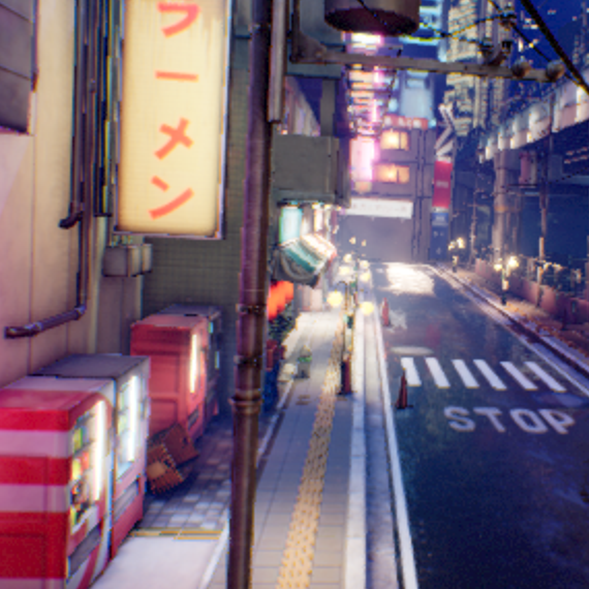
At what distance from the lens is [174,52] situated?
880 centimetres

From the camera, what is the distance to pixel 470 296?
3502 centimetres

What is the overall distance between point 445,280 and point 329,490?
116 feet

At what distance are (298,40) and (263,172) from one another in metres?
1.13

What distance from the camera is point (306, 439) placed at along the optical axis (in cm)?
1194

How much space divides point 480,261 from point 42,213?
135 feet

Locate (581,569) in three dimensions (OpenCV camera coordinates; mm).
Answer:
(3556, 3397, 7833)

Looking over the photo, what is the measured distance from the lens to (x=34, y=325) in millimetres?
7505

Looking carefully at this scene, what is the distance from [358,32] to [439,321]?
21.6 meters

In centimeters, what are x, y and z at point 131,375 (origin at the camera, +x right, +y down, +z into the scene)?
(-177, 89, 815)

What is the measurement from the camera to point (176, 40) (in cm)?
878

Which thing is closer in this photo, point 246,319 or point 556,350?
point 246,319

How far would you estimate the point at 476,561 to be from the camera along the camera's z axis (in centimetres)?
813

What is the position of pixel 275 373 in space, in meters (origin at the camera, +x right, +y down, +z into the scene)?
(-0.27, 1.55, 13.80)

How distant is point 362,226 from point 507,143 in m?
15.7

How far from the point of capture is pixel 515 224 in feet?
151

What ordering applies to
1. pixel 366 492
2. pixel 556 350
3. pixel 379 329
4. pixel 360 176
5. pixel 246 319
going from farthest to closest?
1. pixel 360 176
2. pixel 379 329
3. pixel 556 350
4. pixel 366 492
5. pixel 246 319

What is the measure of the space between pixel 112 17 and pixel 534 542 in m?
8.98

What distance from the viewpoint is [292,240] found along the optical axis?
15121 millimetres

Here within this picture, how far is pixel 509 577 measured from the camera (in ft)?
25.4

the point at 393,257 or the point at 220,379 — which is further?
the point at 393,257

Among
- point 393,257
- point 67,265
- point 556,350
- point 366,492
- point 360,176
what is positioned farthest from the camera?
point 393,257

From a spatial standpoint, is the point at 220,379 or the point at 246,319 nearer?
the point at 246,319
